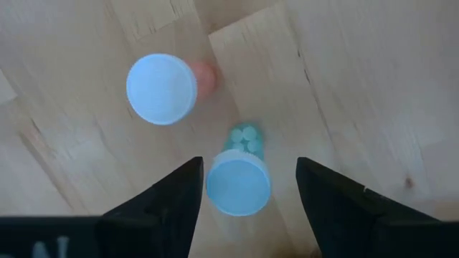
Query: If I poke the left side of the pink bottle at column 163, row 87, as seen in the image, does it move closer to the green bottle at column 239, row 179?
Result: Yes
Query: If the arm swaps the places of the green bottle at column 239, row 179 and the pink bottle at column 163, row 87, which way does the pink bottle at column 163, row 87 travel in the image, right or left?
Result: Right
